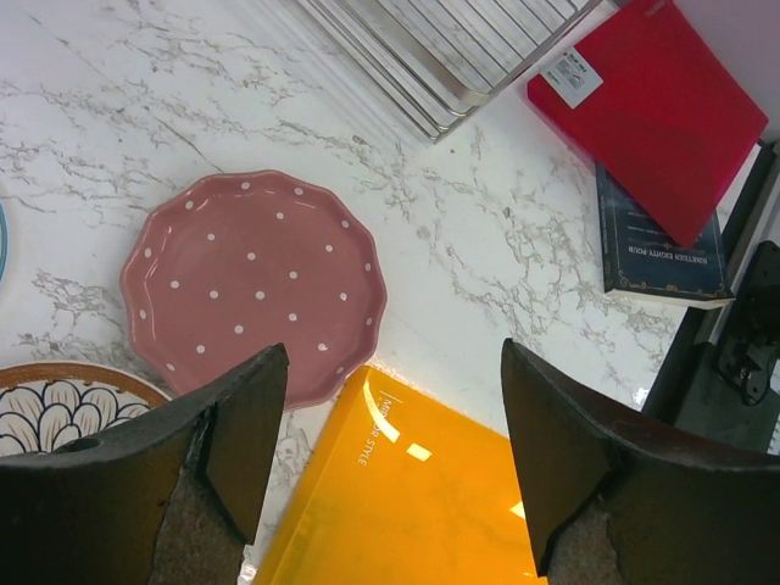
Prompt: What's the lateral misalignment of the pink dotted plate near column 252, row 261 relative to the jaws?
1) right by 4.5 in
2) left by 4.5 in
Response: 2

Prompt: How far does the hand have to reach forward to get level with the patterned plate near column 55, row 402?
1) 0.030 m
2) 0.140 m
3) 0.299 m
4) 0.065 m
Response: 4

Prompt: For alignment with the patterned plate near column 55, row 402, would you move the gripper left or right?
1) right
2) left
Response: 2

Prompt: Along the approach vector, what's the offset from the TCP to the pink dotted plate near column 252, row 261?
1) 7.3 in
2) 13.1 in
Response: 1

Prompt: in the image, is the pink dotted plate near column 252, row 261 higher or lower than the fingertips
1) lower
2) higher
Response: 2

